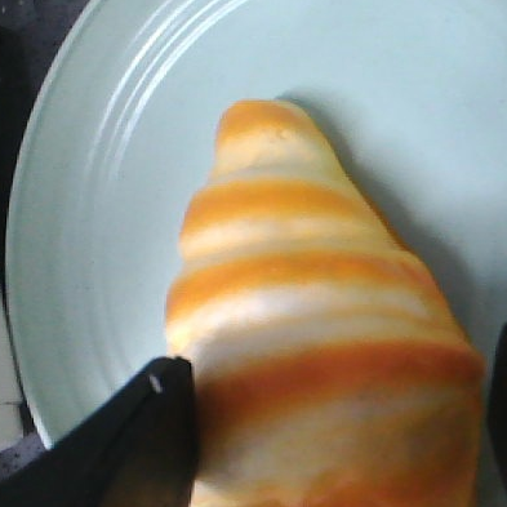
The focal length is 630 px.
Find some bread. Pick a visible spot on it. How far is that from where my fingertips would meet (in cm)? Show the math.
Where the fingertips would meet: at (343, 401), depth ≈ 11.7 cm
Bread: at (338, 372), depth ≈ 11.5 cm
Forward = object depth − fingertip depth = 11.5 − 11.7 = -0.2 cm
Right of the fingertips ≈ -0.1 cm
Down from the fingertips ≈ -0.6 cm
Total distance = √(forward² + right² + down²) = √((-0.2)² + (-0.1)² + (-0.6)²) = 0.6 cm
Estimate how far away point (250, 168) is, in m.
0.16
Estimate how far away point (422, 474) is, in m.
0.11
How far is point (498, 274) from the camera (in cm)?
16.1
